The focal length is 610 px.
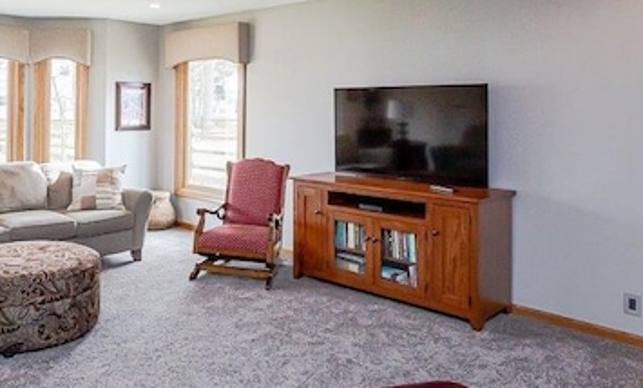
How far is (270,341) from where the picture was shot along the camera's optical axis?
3622 millimetres

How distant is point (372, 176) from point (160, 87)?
312 centimetres

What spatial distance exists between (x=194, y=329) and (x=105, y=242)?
1.68m

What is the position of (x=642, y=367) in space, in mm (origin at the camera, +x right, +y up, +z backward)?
(1685, -923, -3645)

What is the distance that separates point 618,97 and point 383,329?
1.98 m

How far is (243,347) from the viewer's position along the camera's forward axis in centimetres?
351

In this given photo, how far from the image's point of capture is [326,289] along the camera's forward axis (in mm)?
4779

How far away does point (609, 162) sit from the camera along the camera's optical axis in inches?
159

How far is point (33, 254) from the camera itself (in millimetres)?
3492

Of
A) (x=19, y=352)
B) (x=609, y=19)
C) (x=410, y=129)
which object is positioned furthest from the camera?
(x=410, y=129)

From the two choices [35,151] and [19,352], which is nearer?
[19,352]

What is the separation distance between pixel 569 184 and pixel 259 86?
9.55 ft

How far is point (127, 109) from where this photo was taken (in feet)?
21.3

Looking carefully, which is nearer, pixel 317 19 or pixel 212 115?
pixel 317 19

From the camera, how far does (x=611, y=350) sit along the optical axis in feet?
12.7

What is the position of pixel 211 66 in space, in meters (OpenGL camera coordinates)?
(-1.21, 1.39, -6.47)

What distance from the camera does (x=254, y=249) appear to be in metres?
4.75

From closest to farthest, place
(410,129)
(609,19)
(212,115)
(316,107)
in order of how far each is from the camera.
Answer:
(609,19) → (410,129) → (316,107) → (212,115)

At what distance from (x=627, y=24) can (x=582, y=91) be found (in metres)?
0.45

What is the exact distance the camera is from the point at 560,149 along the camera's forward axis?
422 centimetres

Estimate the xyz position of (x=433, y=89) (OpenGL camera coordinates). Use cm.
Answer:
(78, 75, -451)

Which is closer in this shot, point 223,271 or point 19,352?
point 19,352

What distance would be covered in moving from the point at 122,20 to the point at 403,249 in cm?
396
